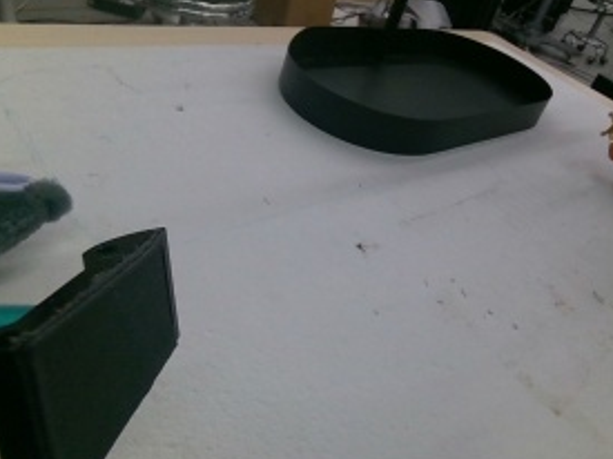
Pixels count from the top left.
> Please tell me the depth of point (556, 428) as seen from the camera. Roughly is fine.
About 8 inches.
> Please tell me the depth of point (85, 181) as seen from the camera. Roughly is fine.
About 10 inches.
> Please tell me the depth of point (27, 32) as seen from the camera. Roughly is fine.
About 14 inches.
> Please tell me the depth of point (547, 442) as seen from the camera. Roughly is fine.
About 7 inches.
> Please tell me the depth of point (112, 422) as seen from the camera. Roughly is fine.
About 3 inches.
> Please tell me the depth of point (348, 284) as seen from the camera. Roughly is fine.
About 9 inches.
